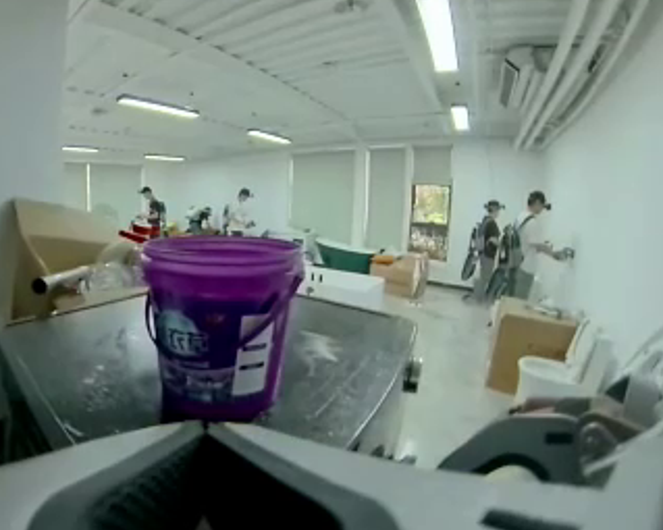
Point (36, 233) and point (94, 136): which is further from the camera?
Point (94, 136)
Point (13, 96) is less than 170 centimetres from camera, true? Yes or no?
Yes
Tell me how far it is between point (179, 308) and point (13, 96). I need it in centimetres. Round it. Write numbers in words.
One hundred forty-seven centimetres
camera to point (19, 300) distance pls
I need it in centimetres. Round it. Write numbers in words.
Seventy-three centimetres
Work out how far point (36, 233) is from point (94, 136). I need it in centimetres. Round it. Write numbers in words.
Four hundred twenty-seven centimetres
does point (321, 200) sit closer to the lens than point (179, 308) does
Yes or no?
No
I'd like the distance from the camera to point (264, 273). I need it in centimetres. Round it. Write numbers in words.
Twenty-five centimetres
